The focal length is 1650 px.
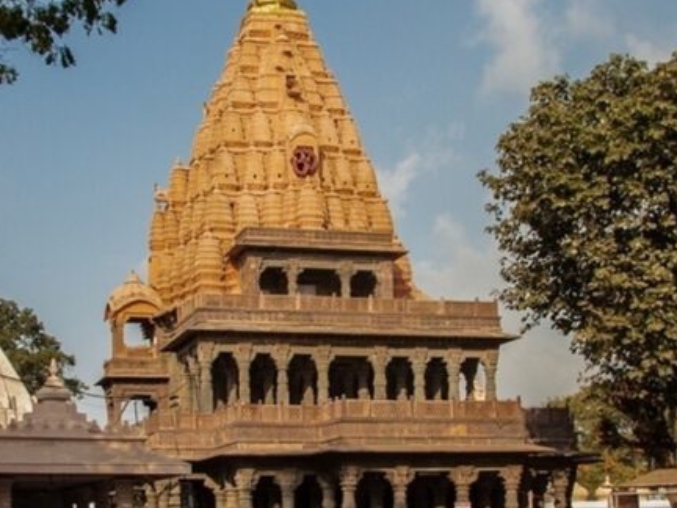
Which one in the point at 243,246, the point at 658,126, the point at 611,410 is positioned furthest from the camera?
the point at 243,246

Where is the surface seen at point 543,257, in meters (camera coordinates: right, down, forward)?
(5.51, 0.10, 44.37)

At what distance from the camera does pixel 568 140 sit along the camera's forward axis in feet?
140

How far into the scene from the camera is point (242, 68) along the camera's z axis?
235 feet

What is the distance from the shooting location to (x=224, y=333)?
190ft

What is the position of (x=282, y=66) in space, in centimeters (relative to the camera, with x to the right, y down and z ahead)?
(-241, -810, 7125)

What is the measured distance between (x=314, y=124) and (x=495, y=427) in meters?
21.3

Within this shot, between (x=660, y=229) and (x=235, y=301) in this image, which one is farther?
(x=235, y=301)

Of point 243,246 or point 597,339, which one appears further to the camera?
point 243,246

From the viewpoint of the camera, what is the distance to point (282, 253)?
2471 inches

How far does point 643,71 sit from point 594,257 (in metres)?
5.16

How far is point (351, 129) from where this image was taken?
7058 cm

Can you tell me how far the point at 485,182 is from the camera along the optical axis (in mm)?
45638

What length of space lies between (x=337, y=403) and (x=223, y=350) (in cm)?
815

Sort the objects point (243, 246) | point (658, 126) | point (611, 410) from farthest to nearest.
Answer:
point (243, 246)
point (611, 410)
point (658, 126)

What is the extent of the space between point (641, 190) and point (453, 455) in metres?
13.5

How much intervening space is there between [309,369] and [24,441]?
27.3m

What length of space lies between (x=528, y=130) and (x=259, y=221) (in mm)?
23695

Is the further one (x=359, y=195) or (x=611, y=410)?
(x=359, y=195)

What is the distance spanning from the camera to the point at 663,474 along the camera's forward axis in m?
42.2

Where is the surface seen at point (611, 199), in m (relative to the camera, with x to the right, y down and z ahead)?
(7.00, -1.38, 42.17)

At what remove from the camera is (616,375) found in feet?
141

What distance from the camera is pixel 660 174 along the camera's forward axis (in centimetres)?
4073
